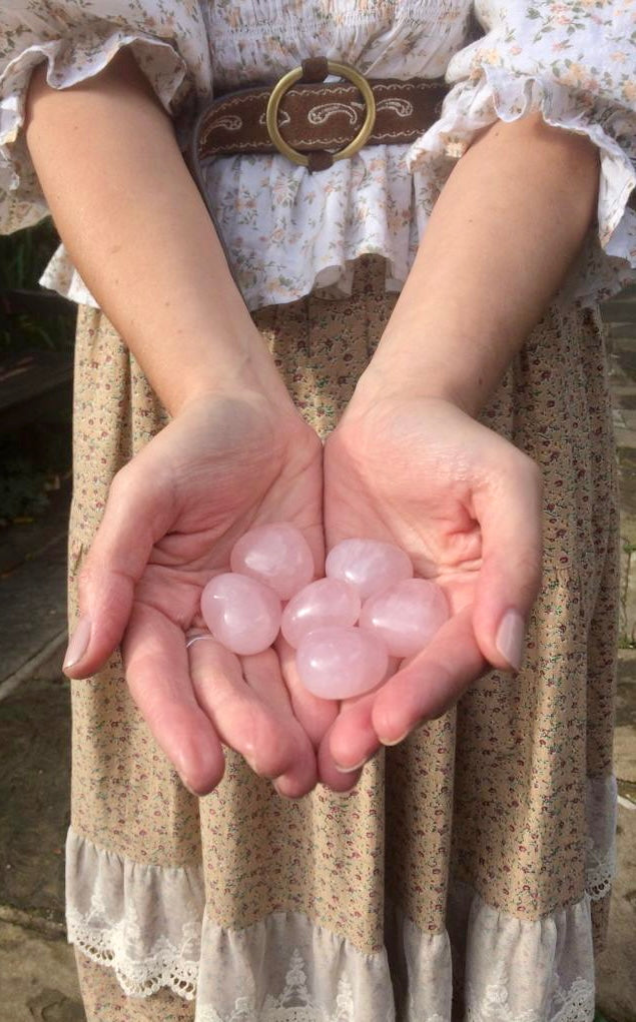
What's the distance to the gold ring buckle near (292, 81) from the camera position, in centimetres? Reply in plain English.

Along the camera's viewing axis, the gold ring buckle near (292, 81) is 85.4 centimetres out.

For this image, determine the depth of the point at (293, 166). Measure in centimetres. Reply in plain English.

From where the picture was taken, the point at (293, 166) is about 88.4 centimetres away.

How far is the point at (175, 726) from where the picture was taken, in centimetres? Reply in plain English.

The point at (175, 726) appears at a camera distance of 71.7 centimetres.

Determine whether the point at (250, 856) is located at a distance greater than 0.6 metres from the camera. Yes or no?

yes

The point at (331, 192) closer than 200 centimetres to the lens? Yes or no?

yes

